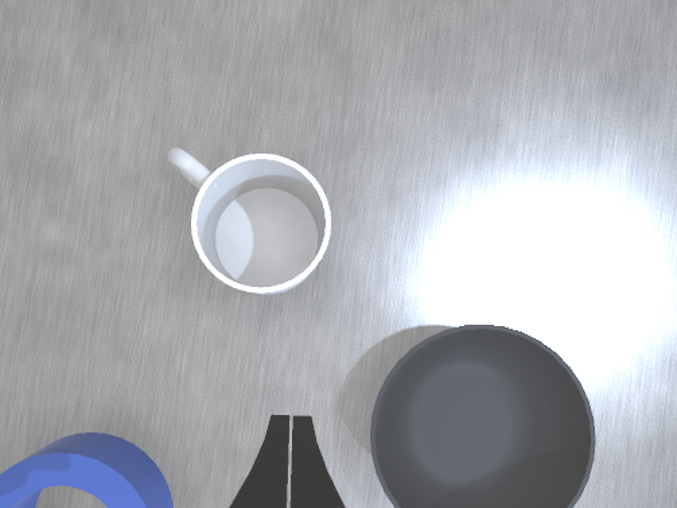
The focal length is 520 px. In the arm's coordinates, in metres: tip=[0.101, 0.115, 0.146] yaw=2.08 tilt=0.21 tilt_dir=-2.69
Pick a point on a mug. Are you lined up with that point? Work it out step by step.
Mug: at (257, 220)
Spot straight below the gripper: (289, 359)
Error right in the picture ≈ -0.025 m
Error up in the picture ≈ 0.095 m
Picture right, in the arm's axes = (cos(yaw), sin(yaw)) = (cos(2.08), sin(2.08)) = (-0.487, 0.873)
Picture up, in the arm's axes = (-sin(yaw), cos(yaw)) = (-0.873, -0.487)
Move = error right · picture right + error up · picture up = -0.025 · (-0.487, 0.873) + 0.095 · (-0.873, -0.487) = (-0.071, -0.068) m
Goal = tip + move = (0.101, 0.115) + (-0.071, -0.068) = (0.030, 0.047) m
Distance to move = √((-0.071)² + (-0.068)²) = 0.098 m
Lined up (within 0.02 m)? 0.098 ≥ 0.02, so no
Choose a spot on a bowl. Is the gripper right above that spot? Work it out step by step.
Bowl: at (482, 438)
Spot straight below the gripper: (289, 359)
Error right in the picture ≈ 0.132 m
Error up in the picture ≈ -0.049 m
Picture right, in the arm's axes = (cos(yaw), sin(yaw)) = (cos(2.08), sin(2.08)) = (-0.487, 0.873)
Picture up, in the arm's axes = (-sin(yaw), cos(yaw)) = (-0.873, -0.487)
Move = error right · picture right + error up · picture up = 0.132 · (-0.487, 0.873) + (-0.049) · (-0.873, -0.487) = (-0.022, 0.139) m
Goal = tip + move = (0.101, 0.115) + (-0.022, 0.139) = (0.079, 0.254) m
Distance to move = √((-0.022)² + 0.139²) = 0.141 m
Lined up (within 0.02 m)? 0.141 ≥ 0.02, so no
